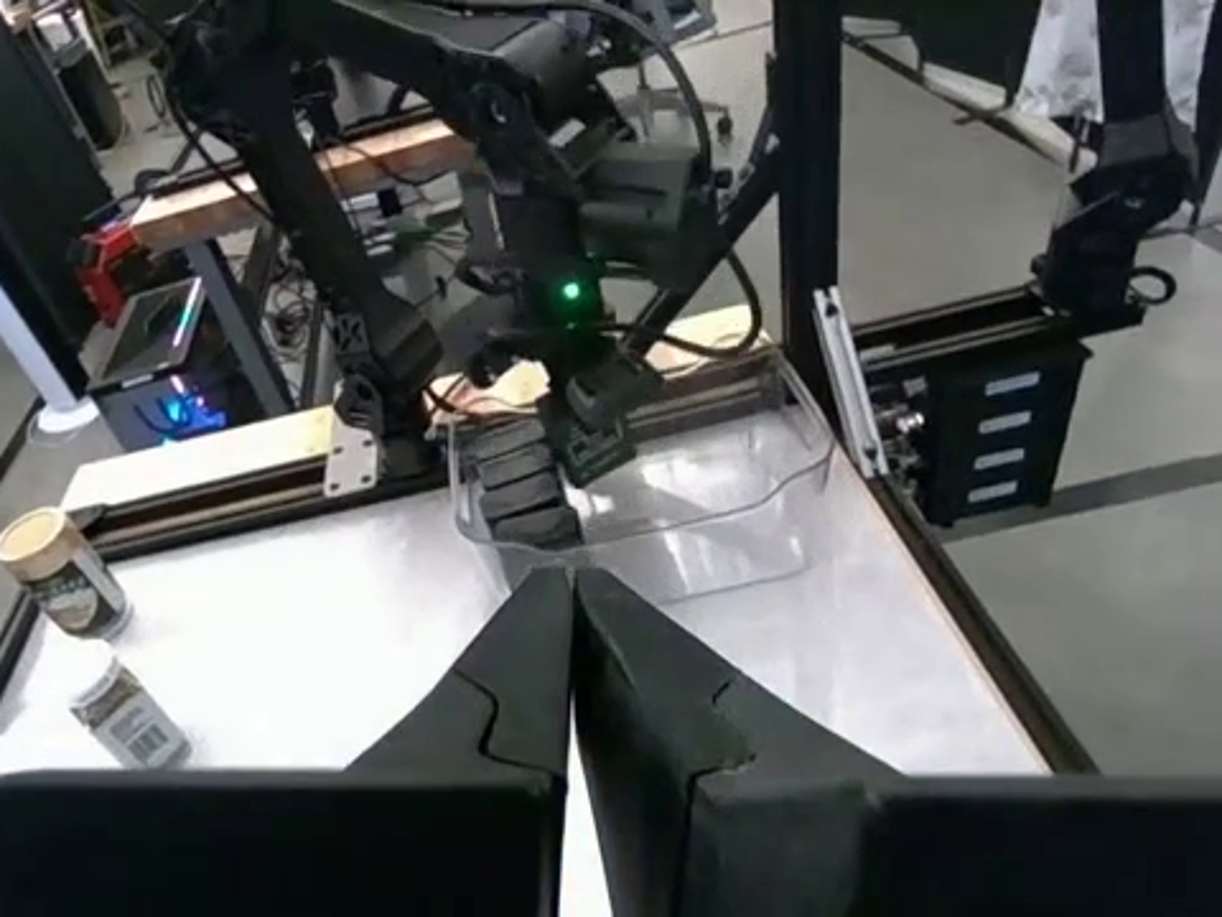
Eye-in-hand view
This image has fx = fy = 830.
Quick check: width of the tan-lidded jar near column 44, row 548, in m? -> 0.058 metres
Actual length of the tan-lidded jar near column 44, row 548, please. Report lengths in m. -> 0.123 metres
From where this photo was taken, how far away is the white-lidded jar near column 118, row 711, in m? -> 0.544 metres
